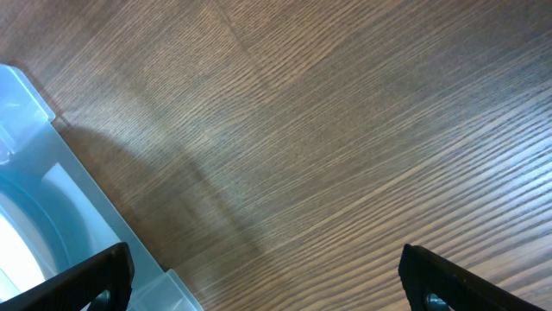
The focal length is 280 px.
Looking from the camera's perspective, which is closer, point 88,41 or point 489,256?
point 489,256

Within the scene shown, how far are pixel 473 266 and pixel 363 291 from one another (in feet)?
0.323

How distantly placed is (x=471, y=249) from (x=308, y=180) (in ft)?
0.505

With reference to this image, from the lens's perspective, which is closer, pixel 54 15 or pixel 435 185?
pixel 435 185

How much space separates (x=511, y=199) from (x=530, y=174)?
0.080ft

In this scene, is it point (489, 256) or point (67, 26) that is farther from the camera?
point (67, 26)

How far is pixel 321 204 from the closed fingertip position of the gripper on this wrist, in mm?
171

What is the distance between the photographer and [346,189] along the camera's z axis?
0.252 meters

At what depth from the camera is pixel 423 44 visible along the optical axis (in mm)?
219

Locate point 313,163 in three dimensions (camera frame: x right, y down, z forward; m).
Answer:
(0.036, 0.008, 0.253)

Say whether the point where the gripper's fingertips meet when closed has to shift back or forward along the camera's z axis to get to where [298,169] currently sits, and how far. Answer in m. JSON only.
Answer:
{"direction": "forward", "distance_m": 0.162}

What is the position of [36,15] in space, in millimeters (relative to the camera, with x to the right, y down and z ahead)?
(-234, -137, 274)

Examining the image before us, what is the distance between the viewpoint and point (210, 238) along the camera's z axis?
0.288 metres

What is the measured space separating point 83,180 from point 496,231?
0.401 meters

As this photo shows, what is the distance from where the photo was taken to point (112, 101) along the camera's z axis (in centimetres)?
27.7

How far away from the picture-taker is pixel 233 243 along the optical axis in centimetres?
28.4

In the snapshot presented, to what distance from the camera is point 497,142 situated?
22.3cm

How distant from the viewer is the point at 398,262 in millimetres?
256

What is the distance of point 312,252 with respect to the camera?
27.0 centimetres

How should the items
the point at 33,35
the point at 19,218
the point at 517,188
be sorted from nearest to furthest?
the point at 517,188
the point at 19,218
the point at 33,35

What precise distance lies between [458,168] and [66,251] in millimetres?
405

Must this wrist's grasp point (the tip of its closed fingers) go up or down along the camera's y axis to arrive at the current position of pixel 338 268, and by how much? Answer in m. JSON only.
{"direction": "down", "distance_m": 0.074}

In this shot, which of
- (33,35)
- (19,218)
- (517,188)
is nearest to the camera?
(517,188)

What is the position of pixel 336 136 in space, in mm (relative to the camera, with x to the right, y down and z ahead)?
(55, -16, 245)

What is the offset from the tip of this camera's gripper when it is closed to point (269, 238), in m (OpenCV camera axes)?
(-0.004, 0.047, 0.181)

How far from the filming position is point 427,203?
242 millimetres

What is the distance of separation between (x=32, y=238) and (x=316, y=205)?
26.6 centimetres
